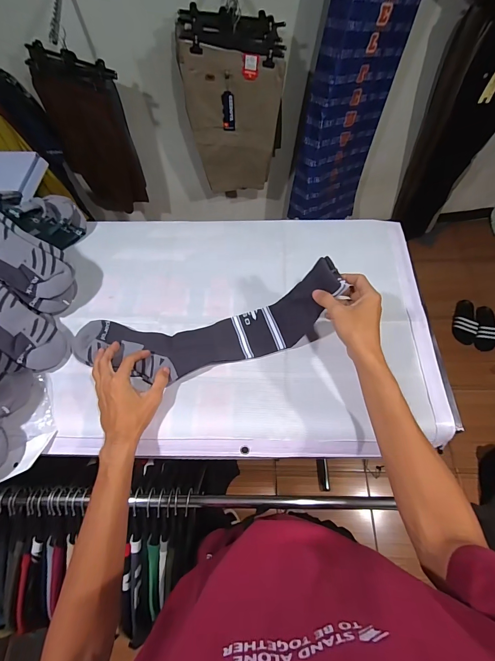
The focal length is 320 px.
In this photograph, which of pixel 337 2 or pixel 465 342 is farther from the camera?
pixel 465 342

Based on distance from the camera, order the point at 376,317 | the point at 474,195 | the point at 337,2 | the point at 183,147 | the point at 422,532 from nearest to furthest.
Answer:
the point at 422,532, the point at 376,317, the point at 337,2, the point at 183,147, the point at 474,195

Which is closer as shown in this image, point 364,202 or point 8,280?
point 8,280

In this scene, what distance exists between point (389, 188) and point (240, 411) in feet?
5.82

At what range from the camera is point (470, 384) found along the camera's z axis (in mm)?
1627

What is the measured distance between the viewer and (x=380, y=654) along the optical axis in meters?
0.20

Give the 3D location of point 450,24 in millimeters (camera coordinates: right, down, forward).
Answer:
(798, -1201, 1265)

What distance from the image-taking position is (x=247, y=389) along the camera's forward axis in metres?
0.54

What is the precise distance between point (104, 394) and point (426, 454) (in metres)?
0.45

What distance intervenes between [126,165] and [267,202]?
0.77m

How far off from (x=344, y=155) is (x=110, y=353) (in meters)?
1.40

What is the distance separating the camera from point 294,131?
152.1cm

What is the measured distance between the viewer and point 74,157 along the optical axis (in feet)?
4.21

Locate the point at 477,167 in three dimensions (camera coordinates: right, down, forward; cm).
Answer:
(121.1, -85.9, 169.5)

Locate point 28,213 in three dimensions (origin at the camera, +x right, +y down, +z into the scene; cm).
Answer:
(-41.1, -22.0, 60.4)

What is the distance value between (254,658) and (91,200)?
1818mm

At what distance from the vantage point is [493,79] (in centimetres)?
124.1

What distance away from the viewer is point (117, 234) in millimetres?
703

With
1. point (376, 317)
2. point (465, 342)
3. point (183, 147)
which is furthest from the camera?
point (465, 342)

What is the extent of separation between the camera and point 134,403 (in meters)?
0.48

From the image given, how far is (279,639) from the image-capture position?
0.787 feet

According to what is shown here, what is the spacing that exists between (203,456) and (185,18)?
1382 mm

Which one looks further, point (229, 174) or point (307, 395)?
point (229, 174)
